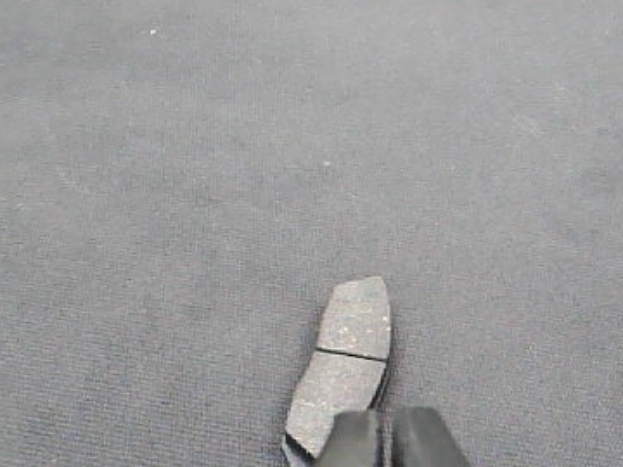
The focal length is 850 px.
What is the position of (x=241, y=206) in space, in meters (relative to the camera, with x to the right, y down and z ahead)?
(-0.037, -0.014, 0.467)

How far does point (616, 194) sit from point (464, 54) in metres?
0.16

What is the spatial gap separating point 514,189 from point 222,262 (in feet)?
0.54

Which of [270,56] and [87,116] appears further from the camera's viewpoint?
[270,56]

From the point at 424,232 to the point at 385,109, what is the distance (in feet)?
0.36

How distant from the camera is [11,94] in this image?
54.7 centimetres

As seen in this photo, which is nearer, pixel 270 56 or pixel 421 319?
pixel 421 319

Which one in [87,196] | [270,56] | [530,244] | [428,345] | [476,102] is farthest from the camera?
[270,56]

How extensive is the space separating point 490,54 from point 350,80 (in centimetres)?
9.8

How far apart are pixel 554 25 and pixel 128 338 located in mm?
366

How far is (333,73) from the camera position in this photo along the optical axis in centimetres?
55.4

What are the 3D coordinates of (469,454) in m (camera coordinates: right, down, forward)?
(0.066, 0.093, 0.352)

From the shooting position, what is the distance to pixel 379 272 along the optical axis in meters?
0.43

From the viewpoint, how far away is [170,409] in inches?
14.85

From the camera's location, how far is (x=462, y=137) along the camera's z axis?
502mm

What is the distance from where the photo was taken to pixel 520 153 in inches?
19.27

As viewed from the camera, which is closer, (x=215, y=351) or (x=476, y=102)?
(x=215, y=351)

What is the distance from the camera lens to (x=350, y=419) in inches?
4.80

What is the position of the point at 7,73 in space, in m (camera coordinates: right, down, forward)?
(-0.189, -0.100, 0.563)

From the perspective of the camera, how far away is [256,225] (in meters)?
0.46

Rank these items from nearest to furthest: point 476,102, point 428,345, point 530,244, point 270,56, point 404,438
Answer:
point 404,438 → point 428,345 → point 530,244 → point 476,102 → point 270,56

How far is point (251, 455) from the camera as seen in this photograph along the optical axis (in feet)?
1.18

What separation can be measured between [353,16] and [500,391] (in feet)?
1.06
